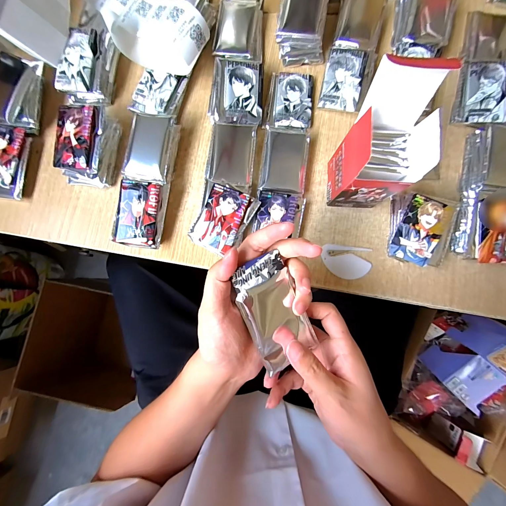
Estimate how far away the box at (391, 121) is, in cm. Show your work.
Edge pixels: (438, 57), (361, 208)
Real span ≈ 19.7 cm
Span in pixels = √((438 − 361)² + (208 − 57)²) = 169 px
Focal length ≈ 250 px
Depth = focal length × real span ÷ span in pixels = 250 × 19.7 ÷ 169 = 29.1 cm
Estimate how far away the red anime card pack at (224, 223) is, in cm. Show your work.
Edge pixels: (235, 189), (206, 249)
Real span ≈ 9.0 cm
Span in pixels = √((235 − 206)² + (249 − 189)²) = 67 px
Depth = focal length × real span ÷ span in pixels = 250 × 9.0 ÷ 67 = 33.6 cm
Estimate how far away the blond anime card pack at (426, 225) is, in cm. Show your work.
Edge pixels: (421, 195), (421, 267)
Real span ≈ 9.7 cm
Span in pixels = 267 − 195 = 72 px
Depth = focal length × real span ÷ span in pixels = 250 × 9.7 ÷ 72 = 33.7 cm
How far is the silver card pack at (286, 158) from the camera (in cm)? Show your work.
Edge pixels: (288, 131), (280, 192)
Real span ≈ 8.7 cm
Span in pixels = √((288 − 280)² + (192 − 131)²) = 62 px
Depth = focal length × real span ÷ span in pixels = 250 × 8.7 ÷ 62 = 35.1 cm
